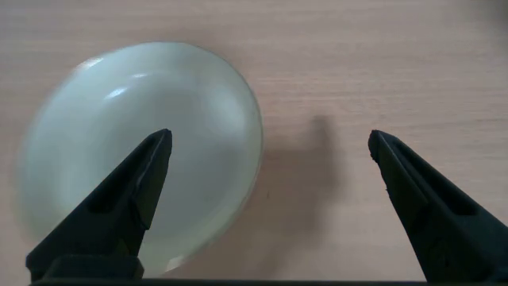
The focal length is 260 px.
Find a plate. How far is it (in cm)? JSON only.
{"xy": [152, 86], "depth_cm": 19.6}
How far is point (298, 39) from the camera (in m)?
0.214
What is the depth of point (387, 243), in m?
0.145
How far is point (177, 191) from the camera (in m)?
0.162
